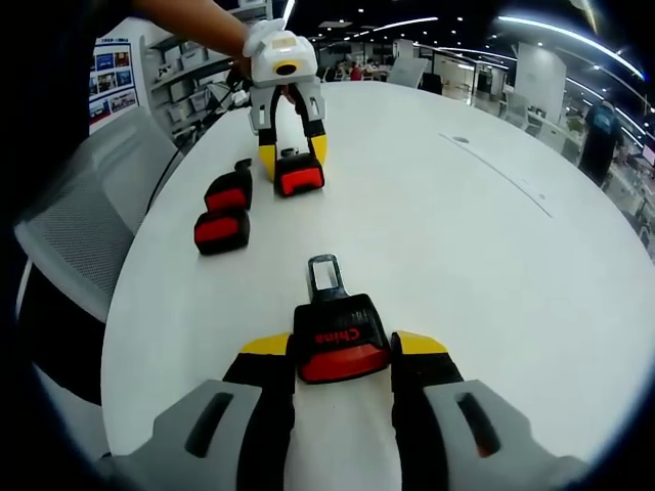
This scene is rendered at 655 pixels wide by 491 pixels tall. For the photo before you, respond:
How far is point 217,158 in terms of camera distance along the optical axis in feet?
1.20

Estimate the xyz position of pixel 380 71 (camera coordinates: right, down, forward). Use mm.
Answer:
(1032, -3841, 3685)

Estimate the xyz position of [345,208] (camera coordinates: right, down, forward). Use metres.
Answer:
(0.011, -0.033, 0.215)

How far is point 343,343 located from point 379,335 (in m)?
0.02

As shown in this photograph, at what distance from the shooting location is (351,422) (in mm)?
86

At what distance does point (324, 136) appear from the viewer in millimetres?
251

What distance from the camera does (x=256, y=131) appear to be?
0.767 feet

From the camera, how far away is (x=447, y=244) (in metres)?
0.17

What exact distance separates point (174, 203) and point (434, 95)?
121.9 cm

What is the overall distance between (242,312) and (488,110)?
588.8 centimetres

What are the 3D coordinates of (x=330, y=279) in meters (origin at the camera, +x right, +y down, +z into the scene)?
(-0.003, 0.027, 0.151)

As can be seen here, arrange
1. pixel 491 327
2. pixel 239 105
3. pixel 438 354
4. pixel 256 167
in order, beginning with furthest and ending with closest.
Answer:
pixel 239 105
pixel 256 167
pixel 491 327
pixel 438 354

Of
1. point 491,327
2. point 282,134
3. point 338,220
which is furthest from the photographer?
point 282,134

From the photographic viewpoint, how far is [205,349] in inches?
4.60

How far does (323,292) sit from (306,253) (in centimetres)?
4.5

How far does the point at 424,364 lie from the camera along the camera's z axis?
7.1 cm

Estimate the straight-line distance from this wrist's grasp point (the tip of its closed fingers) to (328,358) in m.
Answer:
0.03

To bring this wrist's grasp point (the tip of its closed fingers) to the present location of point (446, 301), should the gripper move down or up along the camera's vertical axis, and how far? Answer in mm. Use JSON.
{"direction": "up", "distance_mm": 20}

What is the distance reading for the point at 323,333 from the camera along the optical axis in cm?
10.4

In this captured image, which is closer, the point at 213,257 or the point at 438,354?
the point at 438,354

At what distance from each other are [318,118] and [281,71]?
80mm

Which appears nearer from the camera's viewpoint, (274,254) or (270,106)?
(274,254)

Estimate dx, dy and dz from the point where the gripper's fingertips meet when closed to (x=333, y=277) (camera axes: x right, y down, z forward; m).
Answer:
(-0.005, -0.036, 0.026)

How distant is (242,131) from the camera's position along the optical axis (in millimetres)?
489

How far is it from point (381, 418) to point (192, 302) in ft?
0.52

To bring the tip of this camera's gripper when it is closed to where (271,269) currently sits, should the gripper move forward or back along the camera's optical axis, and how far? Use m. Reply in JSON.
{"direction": "forward", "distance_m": 0.040}

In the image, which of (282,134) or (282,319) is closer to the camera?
(282,319)
